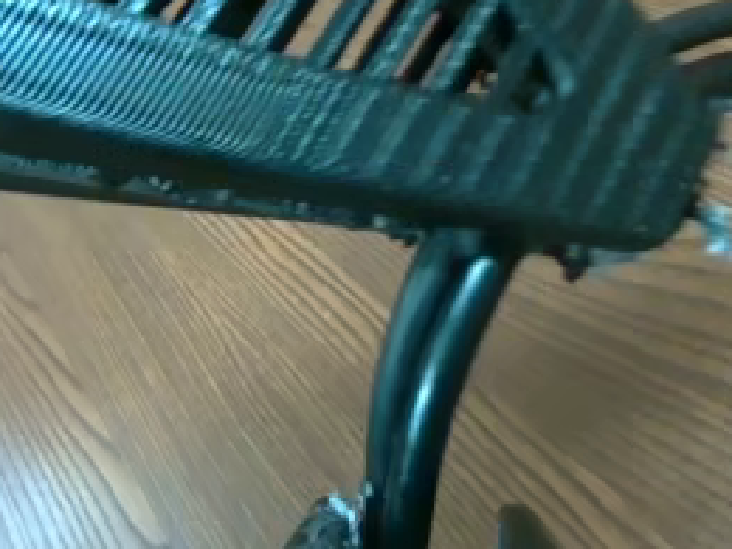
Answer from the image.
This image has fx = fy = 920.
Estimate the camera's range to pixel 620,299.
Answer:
15.8 in
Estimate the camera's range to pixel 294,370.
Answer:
19.5 in
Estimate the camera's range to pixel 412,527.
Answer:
3.5 in
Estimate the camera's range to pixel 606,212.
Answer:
3.0 in
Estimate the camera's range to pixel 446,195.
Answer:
3.0 in
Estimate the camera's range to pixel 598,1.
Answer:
3.0 in
